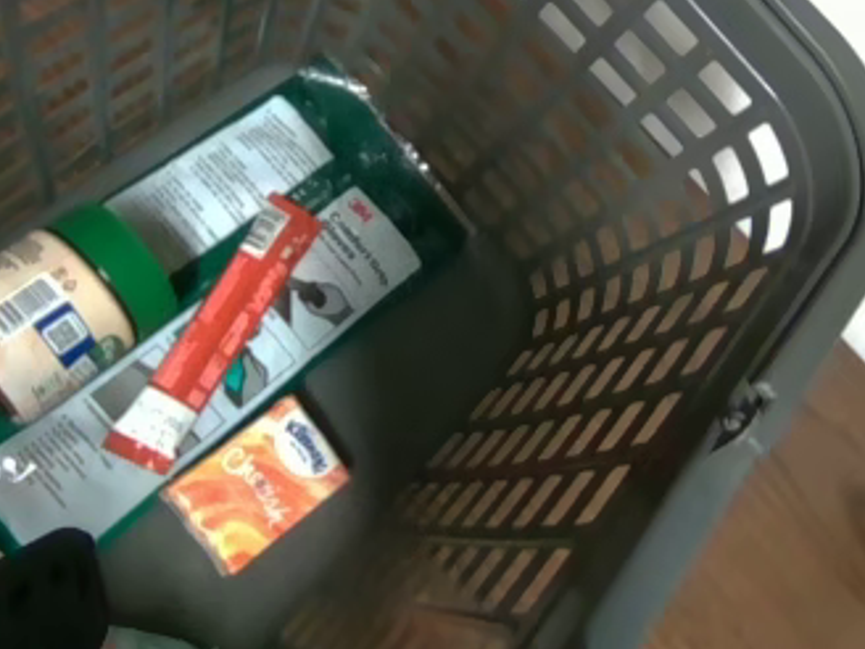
An arrow drawn on the photo from the red tube to the jar points which way horizontally, right or left? Left
If I pad the canvas so the red tube ends up centred, which side needs no padding, left or right? Right
If this photo were rotated 90 degrees counterclockwise, would the green packet seen at column 344, row 196 be above or below the jar? Above
If the orange packet seen at column 257, row 478 were pushed to the left in the image, would it end up nearer the photo's centre? No
